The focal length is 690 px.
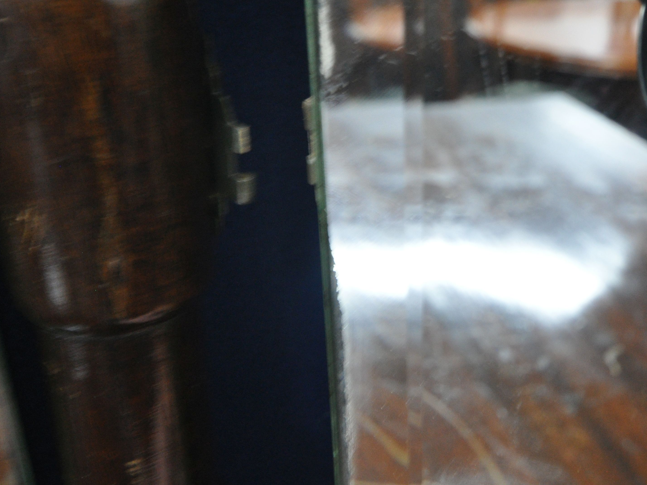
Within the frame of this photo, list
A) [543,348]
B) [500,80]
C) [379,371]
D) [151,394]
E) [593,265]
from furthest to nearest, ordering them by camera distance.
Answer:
[593,265], [543,348], [500,80], [379,371], [151,394]

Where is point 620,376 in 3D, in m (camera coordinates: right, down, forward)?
(0.47, 0.21, 1.09)

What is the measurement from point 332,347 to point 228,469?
156 mm

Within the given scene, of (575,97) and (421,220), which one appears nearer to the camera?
(421,220)

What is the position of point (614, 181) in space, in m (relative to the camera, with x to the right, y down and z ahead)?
(0.67, -0.14, 1.57)

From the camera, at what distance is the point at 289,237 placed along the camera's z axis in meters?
0.39

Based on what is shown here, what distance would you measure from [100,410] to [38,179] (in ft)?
0.29

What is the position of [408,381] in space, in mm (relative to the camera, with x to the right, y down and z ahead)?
(46, 75, 375)

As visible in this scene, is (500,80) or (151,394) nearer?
(151,394)

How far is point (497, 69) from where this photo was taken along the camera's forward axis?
0.76 metres

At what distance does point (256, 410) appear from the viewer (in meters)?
0.42

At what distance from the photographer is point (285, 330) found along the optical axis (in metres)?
0.41

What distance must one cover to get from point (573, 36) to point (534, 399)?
1.79 feet

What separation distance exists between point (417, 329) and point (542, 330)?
0.88 metres

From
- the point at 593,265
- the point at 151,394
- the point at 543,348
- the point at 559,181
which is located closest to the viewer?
the point at 151,394

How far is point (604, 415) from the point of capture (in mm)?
1010

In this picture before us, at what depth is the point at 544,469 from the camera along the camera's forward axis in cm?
89

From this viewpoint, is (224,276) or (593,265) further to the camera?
(593,265)

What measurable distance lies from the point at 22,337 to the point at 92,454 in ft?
0.30

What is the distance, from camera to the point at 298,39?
361 millimetres

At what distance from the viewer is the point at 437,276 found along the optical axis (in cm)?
126

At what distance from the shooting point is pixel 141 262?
224 millimetres

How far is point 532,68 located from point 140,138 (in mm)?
951
